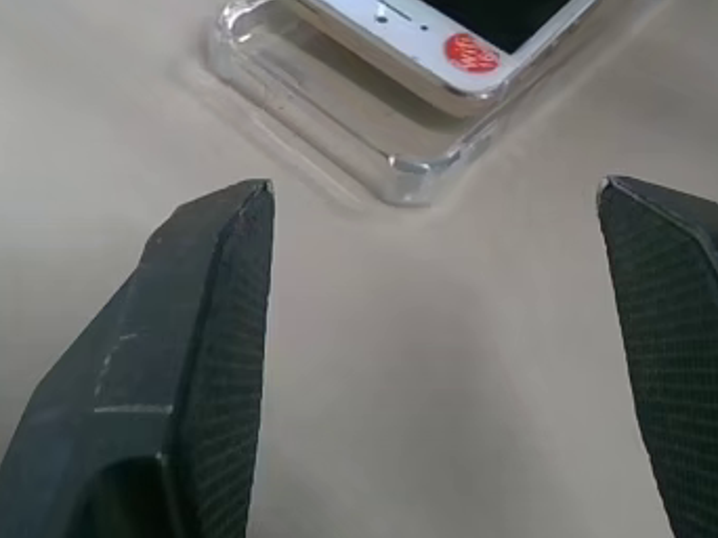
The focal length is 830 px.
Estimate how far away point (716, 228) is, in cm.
7.8
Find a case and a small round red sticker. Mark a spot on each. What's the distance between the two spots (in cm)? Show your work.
Case: at (343, 114), depth: about 17.0 cm
Small round red sticker: at (469, 53), depth: about 16.3 cm
Difference in the image plane: about 2.7 cm
Depth difference = 17.0 - 16.3 = 0.7 cm
Distance = sqrt(difference in the image plane^2 + depth difference^2) = sqrt(2.7^2 + 0.7^2) = 2.8 cm
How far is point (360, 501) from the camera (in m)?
0.117
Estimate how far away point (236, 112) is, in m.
0.168
